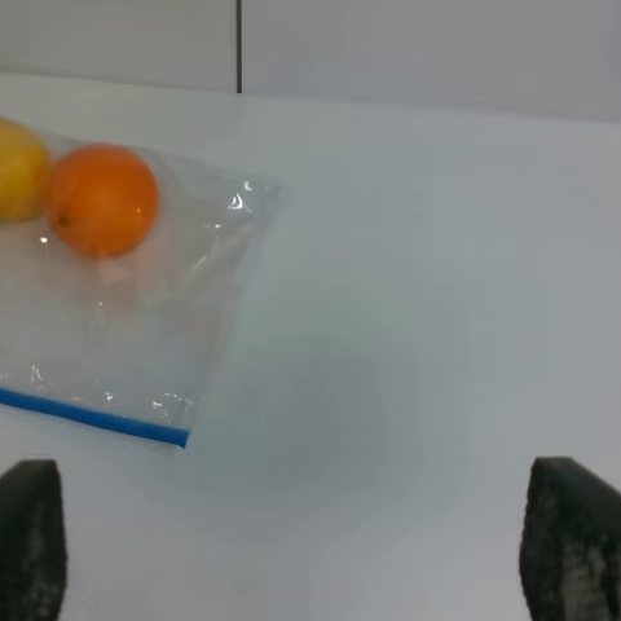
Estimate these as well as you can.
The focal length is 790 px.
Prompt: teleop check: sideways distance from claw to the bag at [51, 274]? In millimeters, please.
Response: 136 mm left

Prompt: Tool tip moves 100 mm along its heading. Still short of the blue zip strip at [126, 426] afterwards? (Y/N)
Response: Y

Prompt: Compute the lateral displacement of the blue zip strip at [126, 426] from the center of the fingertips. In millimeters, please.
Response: 74 mm left

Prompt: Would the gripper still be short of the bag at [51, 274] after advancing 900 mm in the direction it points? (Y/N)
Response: N

